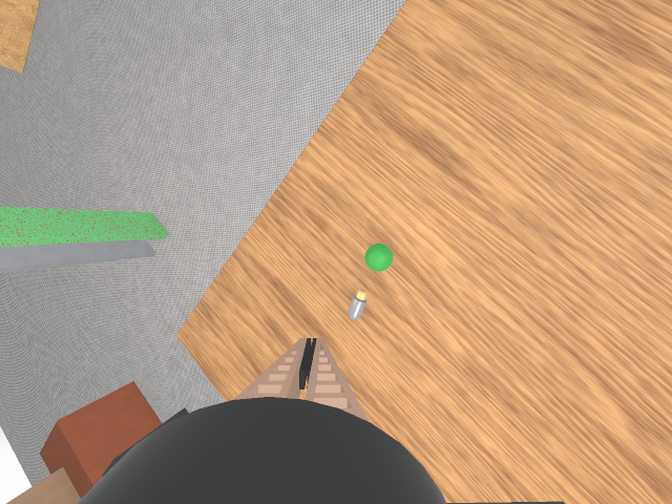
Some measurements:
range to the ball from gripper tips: 0.211 meters
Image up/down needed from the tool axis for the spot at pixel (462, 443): down
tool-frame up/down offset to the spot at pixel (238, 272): up 0.004 meters
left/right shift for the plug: right 0.052 meters
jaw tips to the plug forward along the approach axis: 0.228 meters
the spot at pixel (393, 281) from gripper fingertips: 0.249 meters
